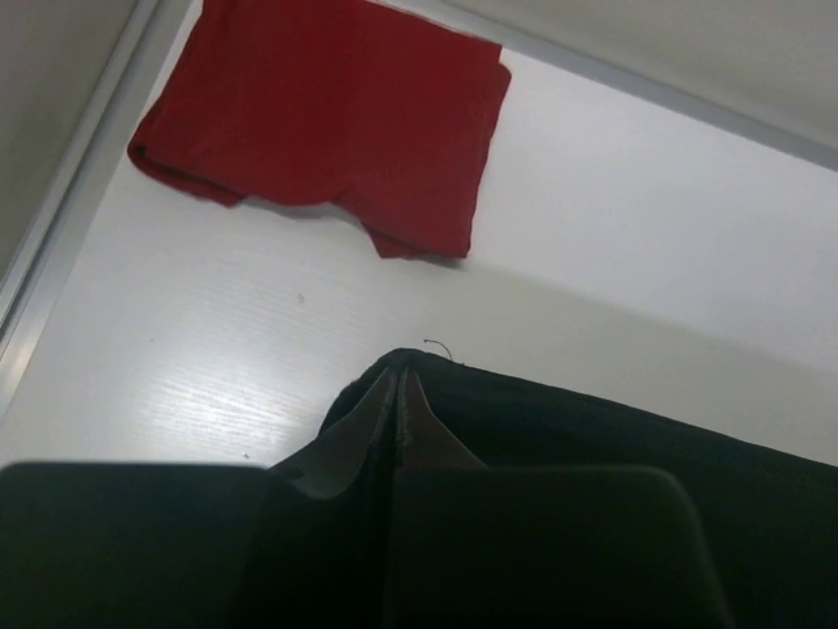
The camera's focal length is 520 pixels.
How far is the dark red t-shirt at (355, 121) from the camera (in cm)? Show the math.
Physical size ≈ 23.9 cm
Edge pixels: (177, 63), (485, 163)
Size in pixels = √((485 − 177)² + (163 − 63)²) = 324 px
Depth = focal length × physical size ÷ size in pixels = 520 × 23.9 ÷ 324 = 38.4 cm
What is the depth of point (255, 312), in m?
0.367
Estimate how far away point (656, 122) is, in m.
0.486
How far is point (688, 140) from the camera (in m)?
0.489
